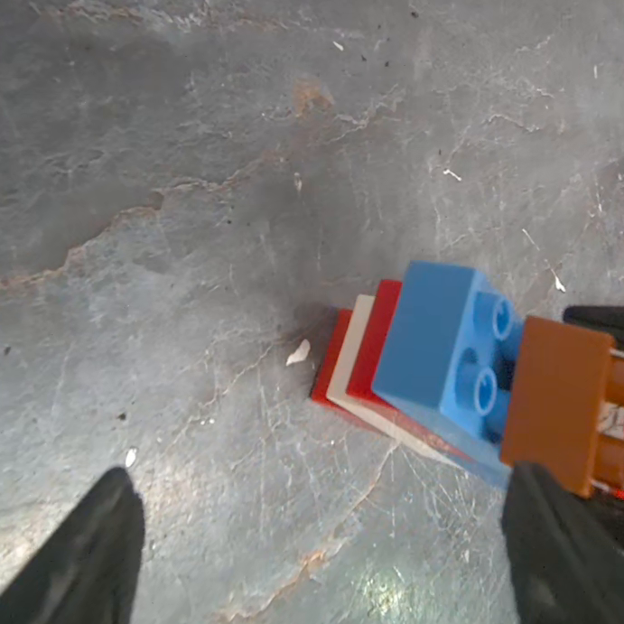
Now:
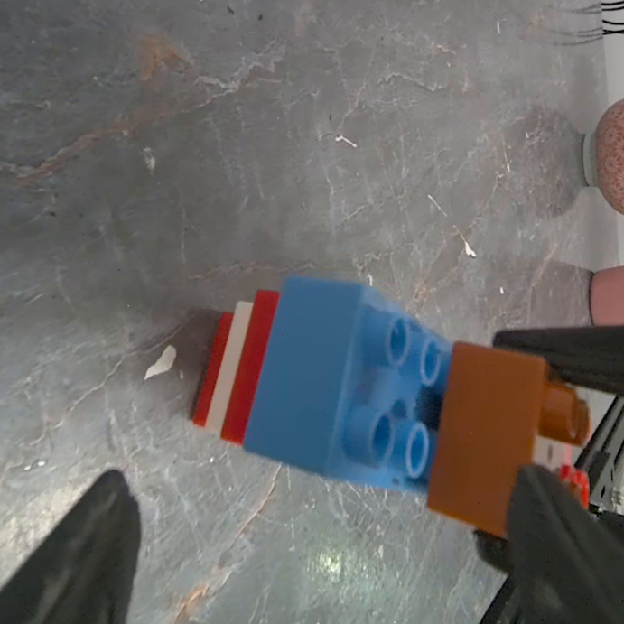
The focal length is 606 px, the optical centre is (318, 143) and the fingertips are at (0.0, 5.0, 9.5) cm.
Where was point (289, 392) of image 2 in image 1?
[411, 354]
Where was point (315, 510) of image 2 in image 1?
[412, 505]
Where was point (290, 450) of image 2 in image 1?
[412, 397]
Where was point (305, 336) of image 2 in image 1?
[426, 311]
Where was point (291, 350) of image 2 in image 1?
[412, 324]
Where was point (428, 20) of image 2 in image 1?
[529, 65]
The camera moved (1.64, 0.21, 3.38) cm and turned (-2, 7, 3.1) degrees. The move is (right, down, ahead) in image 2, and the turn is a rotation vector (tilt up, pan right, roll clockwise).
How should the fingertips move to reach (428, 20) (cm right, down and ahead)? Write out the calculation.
In image 1: (529, 65)
Lens distortion: small
With the camera's turn undone = (529, 65) rotated by (2, -7, -3.1) degrees = (445, 37)
Parallax in x = 445 - 428 = 17 px
Pixels from centre = 445 - 318 = 127 px
Depth = (focal length * move right - pixels from centre * move ahead) / parallax = (606 * 1.64 - 127 * 3.38) / 17 = (993.84 - 429.26) / 17 = 564.58 / 17 = 33.2 cm
Right of the camera: about 6.0 cm
Down from the camera: about -6.3 cm
From the fingertips = (right, down, depth) - fingertips = (6.0, -6.3, 33.2) - (0.0, 5.0, 9.5) = (6.0, -11.3, 23.7) cm
Between the fingers? no
